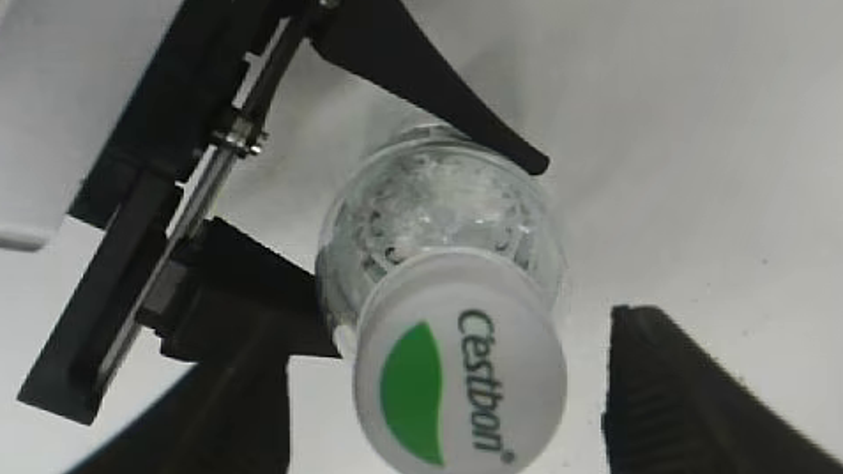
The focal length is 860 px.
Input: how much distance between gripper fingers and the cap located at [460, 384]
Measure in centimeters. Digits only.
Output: 0.3
